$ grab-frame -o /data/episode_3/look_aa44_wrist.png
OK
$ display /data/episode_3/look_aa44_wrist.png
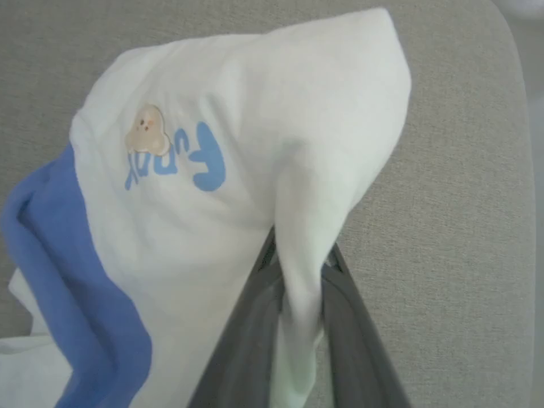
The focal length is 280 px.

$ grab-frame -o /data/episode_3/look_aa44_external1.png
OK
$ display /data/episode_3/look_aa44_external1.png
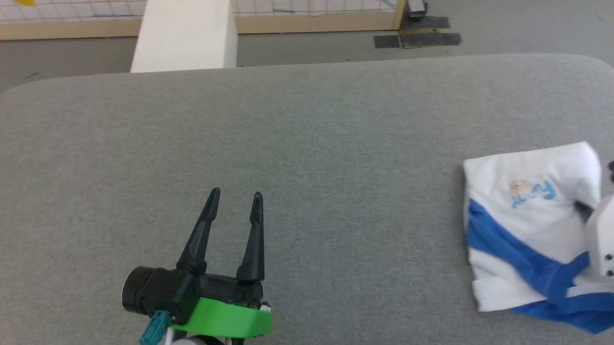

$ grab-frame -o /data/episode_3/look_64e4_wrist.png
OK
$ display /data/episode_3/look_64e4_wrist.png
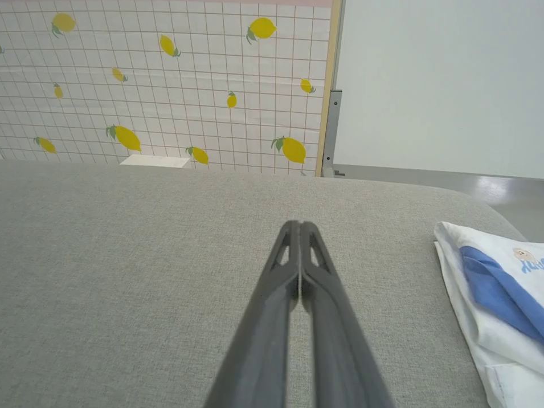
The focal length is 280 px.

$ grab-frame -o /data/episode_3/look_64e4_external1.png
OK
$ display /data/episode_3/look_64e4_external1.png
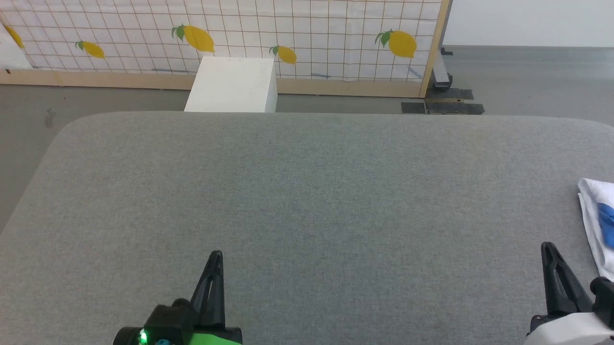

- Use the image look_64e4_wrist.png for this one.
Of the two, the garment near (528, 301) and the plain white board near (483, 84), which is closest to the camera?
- The garment
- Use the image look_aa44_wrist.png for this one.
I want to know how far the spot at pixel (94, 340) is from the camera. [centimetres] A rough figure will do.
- 13 cm
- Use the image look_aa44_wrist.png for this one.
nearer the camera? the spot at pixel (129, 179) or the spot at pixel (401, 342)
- The spot at pixel (129, 179)
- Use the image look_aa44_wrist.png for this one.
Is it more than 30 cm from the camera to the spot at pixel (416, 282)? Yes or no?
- No
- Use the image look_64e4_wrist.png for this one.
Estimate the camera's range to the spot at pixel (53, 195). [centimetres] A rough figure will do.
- 40 cm
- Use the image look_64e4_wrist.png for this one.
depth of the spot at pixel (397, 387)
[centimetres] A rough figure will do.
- 21 cm
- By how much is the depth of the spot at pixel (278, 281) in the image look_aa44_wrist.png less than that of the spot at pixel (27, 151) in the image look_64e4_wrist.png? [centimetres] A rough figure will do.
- 105 cm
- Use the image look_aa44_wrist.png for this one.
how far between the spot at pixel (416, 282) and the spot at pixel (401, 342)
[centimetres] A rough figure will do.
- 4 cm
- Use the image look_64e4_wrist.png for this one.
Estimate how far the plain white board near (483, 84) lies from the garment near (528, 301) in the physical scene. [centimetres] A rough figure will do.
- 100 cm
